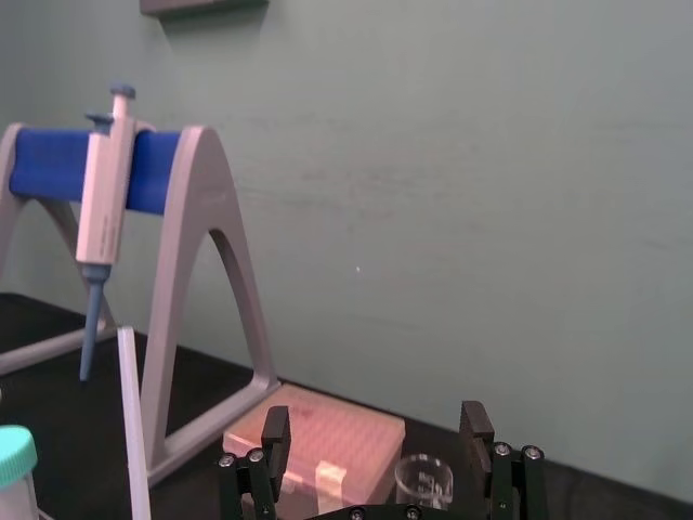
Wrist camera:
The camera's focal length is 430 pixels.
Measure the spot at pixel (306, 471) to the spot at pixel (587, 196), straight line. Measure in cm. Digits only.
49
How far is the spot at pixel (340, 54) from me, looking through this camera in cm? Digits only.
66
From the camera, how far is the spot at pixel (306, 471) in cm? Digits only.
29
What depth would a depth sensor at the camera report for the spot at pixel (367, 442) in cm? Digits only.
32
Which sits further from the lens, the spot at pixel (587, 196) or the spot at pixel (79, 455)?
spot at pixel (587, 196)
